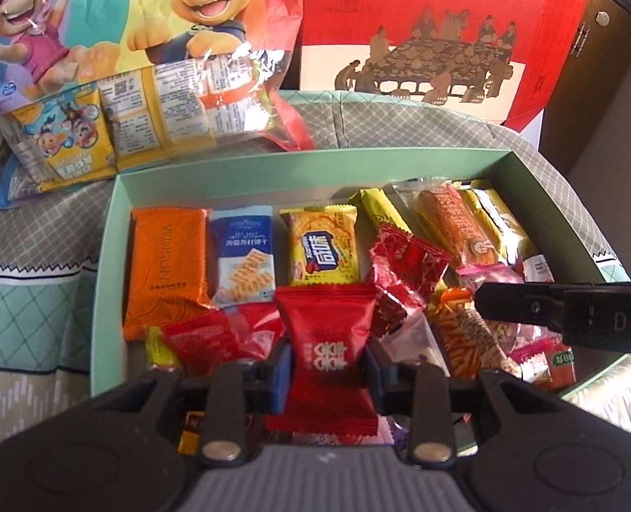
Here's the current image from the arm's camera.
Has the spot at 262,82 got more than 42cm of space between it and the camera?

No.

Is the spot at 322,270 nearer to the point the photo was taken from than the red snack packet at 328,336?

No.

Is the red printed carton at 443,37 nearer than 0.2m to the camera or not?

No.

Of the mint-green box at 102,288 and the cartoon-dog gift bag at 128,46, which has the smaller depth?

The mint-green box.

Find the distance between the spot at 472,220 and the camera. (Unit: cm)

Roughly 28.7cm.

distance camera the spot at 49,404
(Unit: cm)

Roughly 18.9cm.

